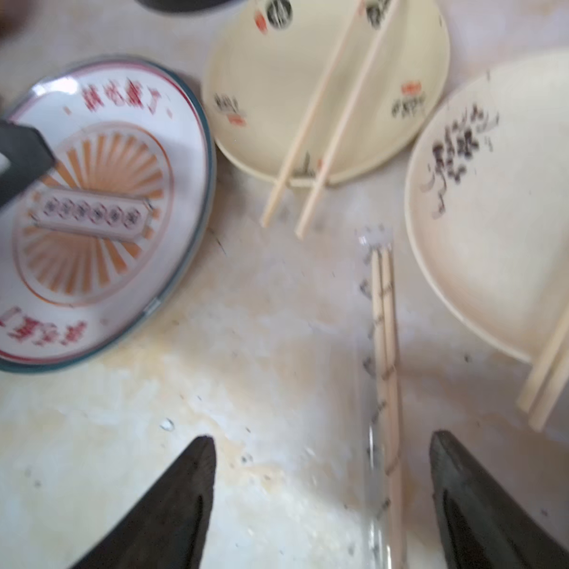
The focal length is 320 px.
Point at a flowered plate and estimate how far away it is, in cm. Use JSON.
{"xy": [77, 259], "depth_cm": 21.1}
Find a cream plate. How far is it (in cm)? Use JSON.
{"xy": [507, 220], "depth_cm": 16.8}
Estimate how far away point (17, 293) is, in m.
0.21
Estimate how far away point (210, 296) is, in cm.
19.1
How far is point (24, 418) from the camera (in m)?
0.20
